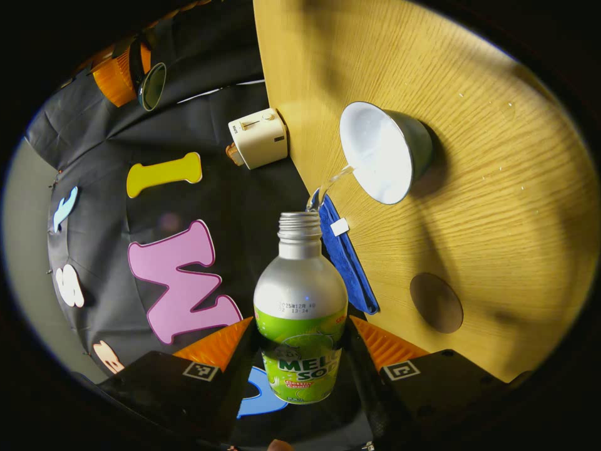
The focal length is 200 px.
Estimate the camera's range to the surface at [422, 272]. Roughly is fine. approx. 21 centimeters
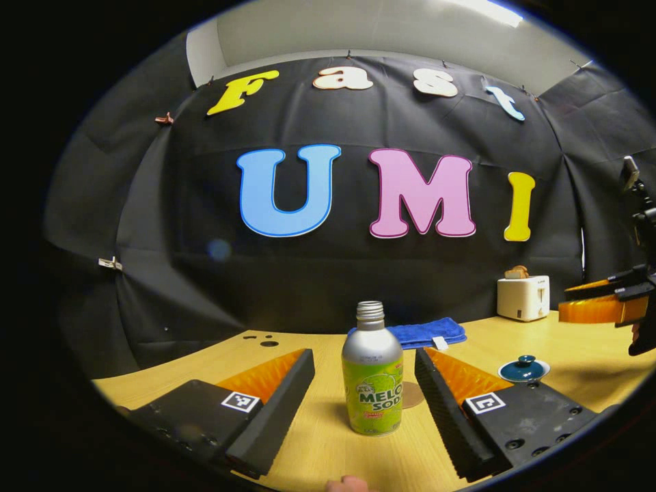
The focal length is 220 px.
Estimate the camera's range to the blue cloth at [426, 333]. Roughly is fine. approx. 50 centimeters
